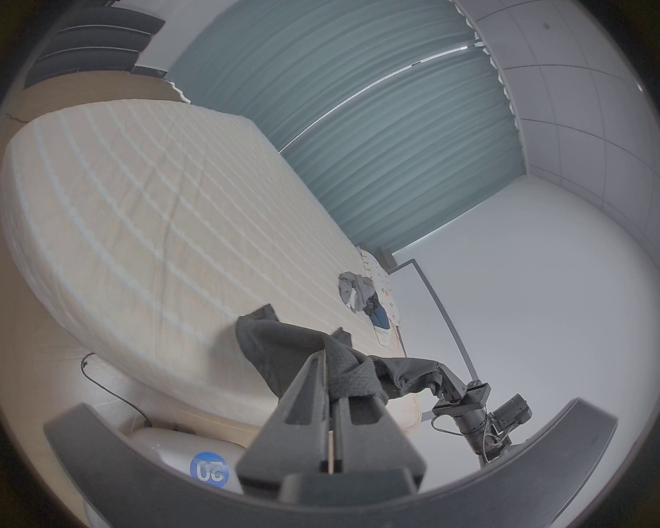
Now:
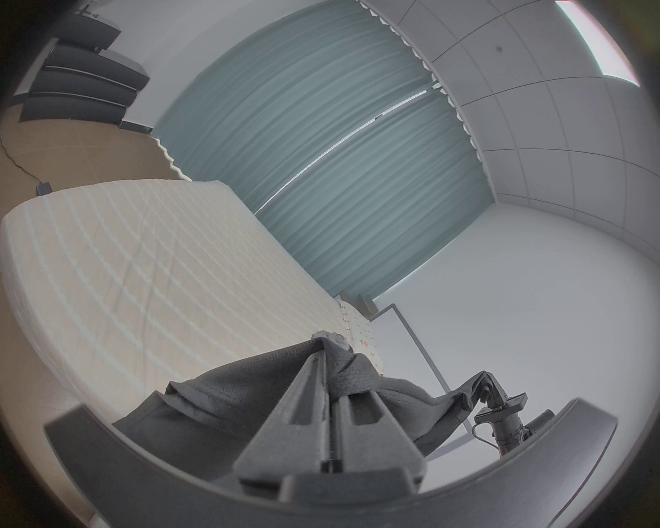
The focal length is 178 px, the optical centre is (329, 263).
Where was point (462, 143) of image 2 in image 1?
[500, 106]
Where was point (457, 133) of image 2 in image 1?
[497, 95]
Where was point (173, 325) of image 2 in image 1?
[202, 238]
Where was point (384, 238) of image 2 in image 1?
[411, 190]
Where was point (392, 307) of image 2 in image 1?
[412, 262]
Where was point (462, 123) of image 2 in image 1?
[503, 86]
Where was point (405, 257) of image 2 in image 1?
[430, 213]
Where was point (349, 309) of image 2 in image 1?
[370, 259]
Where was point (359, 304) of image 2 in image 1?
[378, 256]
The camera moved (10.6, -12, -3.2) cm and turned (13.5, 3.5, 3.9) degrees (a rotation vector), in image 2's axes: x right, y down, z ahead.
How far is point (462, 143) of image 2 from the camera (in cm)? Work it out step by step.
In image 1: (500, 106)
Lens distortion: too large to triangulate
Depth: about 153.7 cm
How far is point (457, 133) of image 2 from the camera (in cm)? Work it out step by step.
In image 1: (497, 95)
Lens distortion: too large to triangulate
Depth: about 149.0 cm
